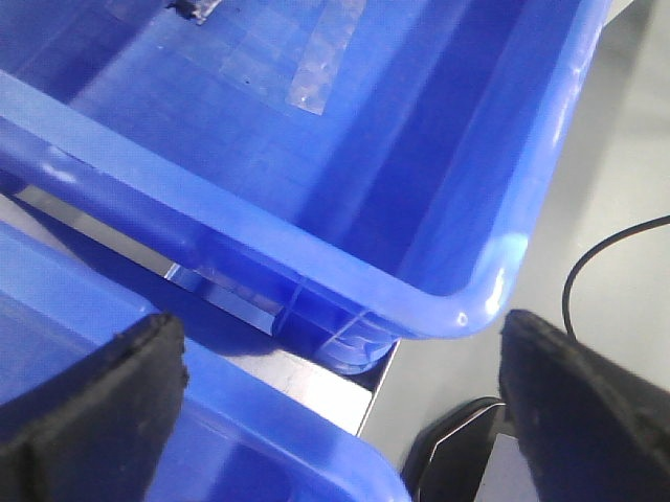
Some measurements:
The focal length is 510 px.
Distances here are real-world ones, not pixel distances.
The straight-line distance between pixel (x=92, y=320) and pixel (x=501, y=291) is 14 cm.
The straight-line distance between pixel (x=550, y=240) and pixel (x=410, y=115) is 87 cm.
The straight-line distance between pixel (x=533, y=141) and pixel (x=16, y=42) is 37 cm.
From the viewpoint of this photo, pixel (x=410, y=115) is 43 cm away.
Between pixel (x=533, y=141) and pixel (x=501, y=291), the one more in the foreground is pixel (x=501, y=291).
The camera is separated from pixel (x=550, y=240) by 118 cm.
